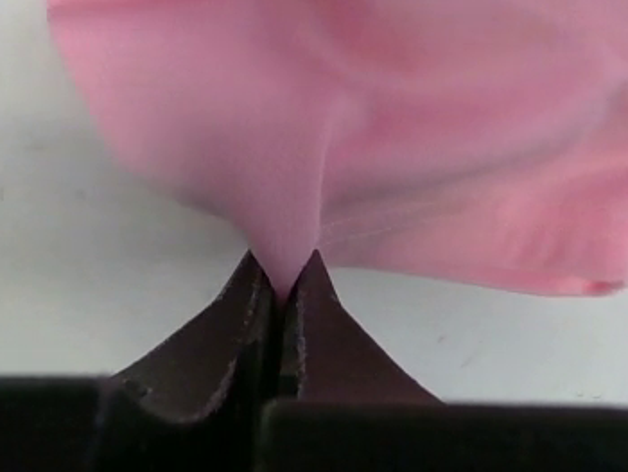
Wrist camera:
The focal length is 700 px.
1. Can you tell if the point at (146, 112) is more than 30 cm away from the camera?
No
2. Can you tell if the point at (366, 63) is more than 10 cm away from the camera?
Yes
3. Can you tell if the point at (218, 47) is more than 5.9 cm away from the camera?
Yes
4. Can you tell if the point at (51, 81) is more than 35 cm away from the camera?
No
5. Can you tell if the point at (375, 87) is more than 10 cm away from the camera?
Yes
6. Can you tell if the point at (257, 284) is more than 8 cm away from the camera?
Yes
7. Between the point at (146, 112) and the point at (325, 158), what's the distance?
4.2 cm
